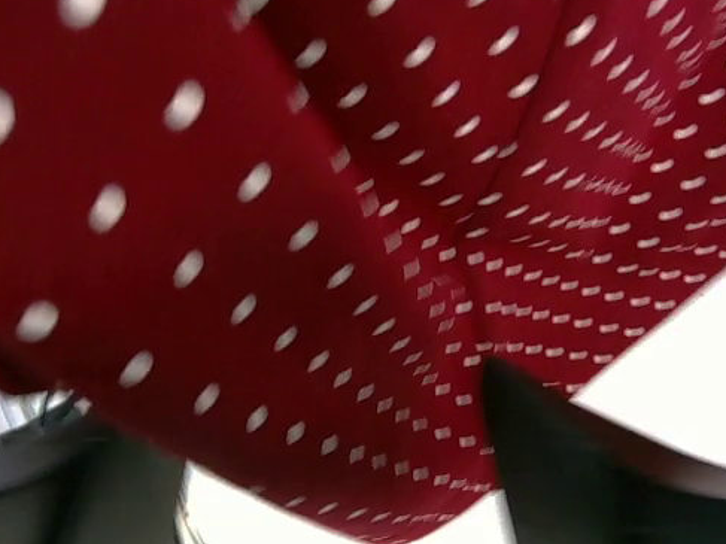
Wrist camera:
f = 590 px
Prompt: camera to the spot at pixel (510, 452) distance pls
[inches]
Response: 4.8

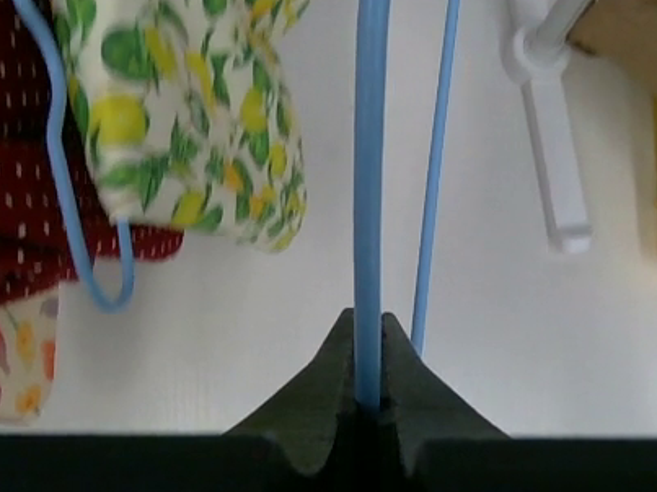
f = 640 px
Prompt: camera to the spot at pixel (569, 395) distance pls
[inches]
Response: 20.5

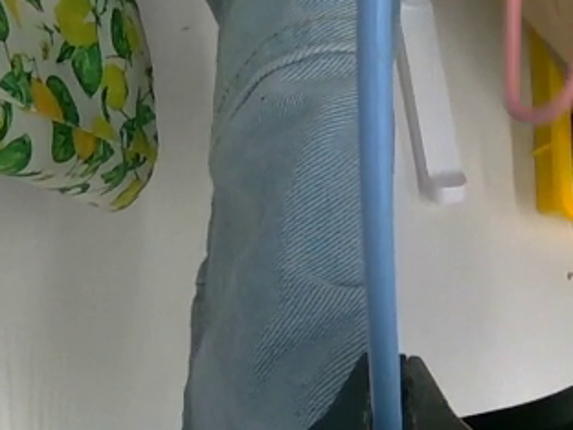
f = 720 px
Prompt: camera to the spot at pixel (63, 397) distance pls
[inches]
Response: 19.1

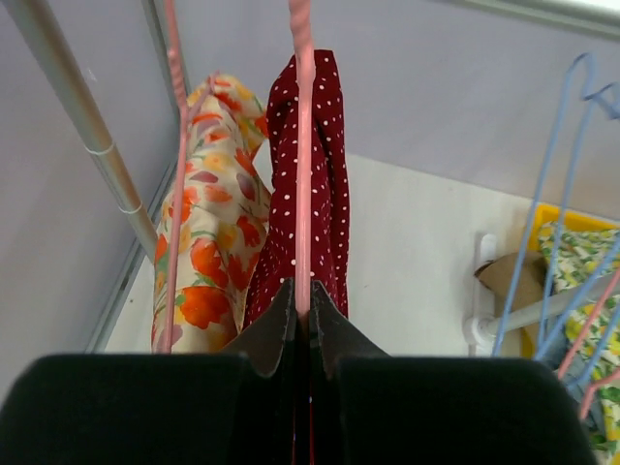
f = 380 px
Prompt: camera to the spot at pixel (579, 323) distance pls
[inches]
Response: 20.9

